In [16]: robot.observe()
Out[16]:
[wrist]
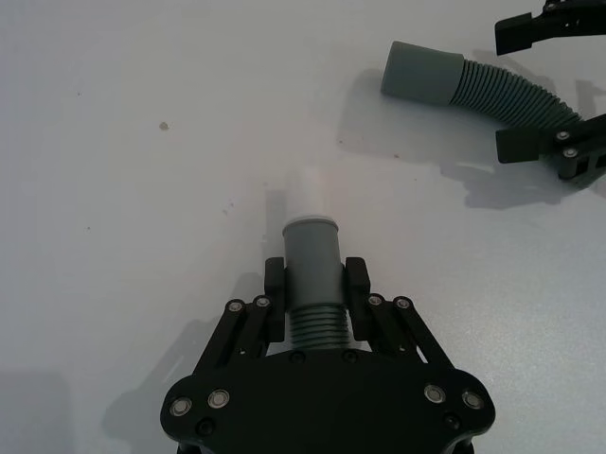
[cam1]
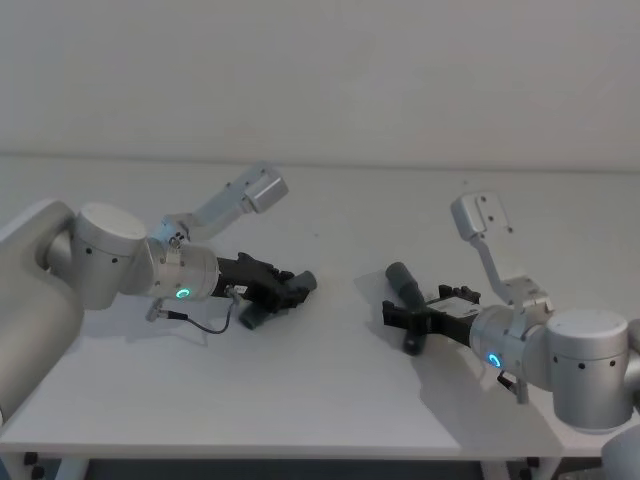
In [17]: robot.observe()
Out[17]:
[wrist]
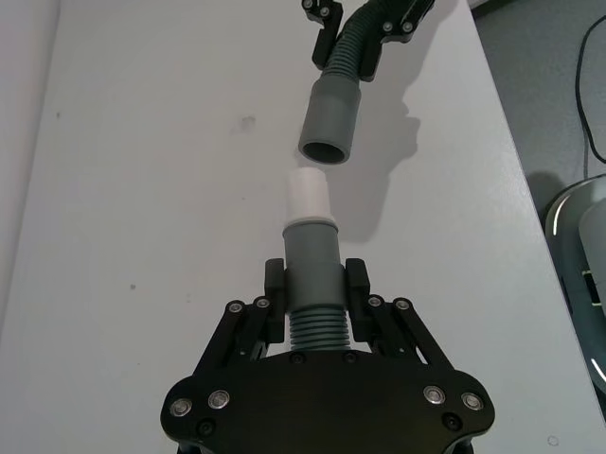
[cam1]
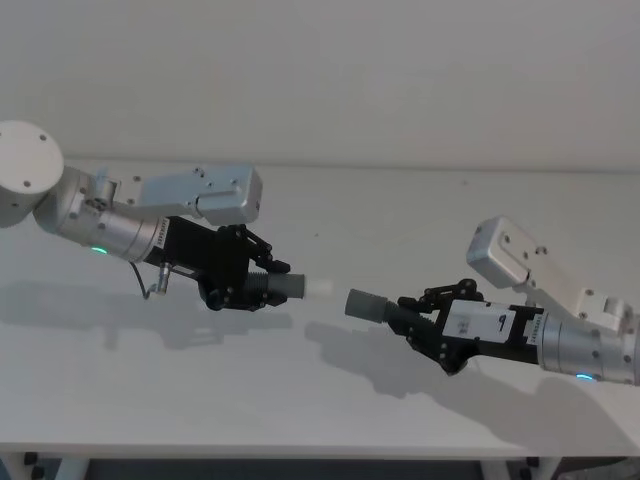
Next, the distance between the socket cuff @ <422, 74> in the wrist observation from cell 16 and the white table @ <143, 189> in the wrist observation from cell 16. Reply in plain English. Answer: Straight-line distance, the socket cuff @ <422, 74> in the wrist observation from cell 16 to the white table @ <143, 189> in the wrist observation from cell 16: 15.9 centimetres.
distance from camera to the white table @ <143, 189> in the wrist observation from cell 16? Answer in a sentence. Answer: The white table @ <143, 189> in the wrist observation from cell 16 lies at roughly 19.0 centimetres from the camera.
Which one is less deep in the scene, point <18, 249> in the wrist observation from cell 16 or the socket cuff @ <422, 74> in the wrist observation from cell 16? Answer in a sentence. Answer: The nearer to the camera, of point <18, 249> in the wrist observation from cell 16 and the socket cuff @ <422, 74> in the wrist observation from cell 16, is point <18, 249> in the wrist observation from cell 16.
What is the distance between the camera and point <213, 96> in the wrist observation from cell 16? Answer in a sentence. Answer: From where the picture was taken, point <213, 96> in the wrist observation from cell 16 is about 21.5 centimetres away.
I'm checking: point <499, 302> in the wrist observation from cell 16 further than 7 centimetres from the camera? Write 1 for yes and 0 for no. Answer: 1
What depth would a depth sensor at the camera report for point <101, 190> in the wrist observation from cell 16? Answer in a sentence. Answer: The range from the camera to point <101, 190> in the wrist observation from cell 16 is 18.8 centimetres.
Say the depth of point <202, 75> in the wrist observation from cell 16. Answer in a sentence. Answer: The distance from the camera to point <202, 75> in the wrist observation from cell 16 is 22.0 centimetres.
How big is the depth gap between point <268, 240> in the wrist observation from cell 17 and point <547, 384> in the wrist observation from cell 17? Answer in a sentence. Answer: Subtracting the depth of point <547, 384> in the wrist observation from cell 17 from that of point <268, 240> in the wrist observation from cell 17 gives 9.0 centimetres.
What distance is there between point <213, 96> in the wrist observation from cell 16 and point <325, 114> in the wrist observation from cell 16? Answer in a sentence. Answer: The distance from point <213, 96> in the wrist observation from cell 16 to point <325, 114> in the wrist observation from cell 16 is 6.6 centimetres.
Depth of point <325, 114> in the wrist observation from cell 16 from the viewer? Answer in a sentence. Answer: Point <325, 114> in the wrist observation from cell 16 sits 21.3 centimetres from the camera.
